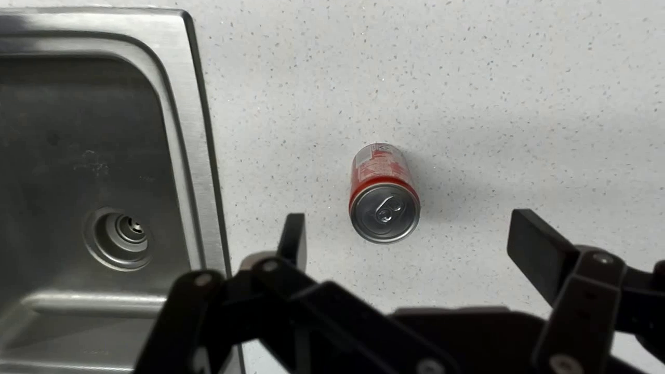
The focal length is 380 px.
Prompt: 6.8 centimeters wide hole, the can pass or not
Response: Yes

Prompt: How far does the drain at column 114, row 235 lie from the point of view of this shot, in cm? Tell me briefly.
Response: The depth of the drain at column 114, row 235 is 62.7 centimeters.

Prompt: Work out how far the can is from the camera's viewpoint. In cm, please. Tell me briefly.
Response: The can appears at a camera distance of 30.5 centimeters.

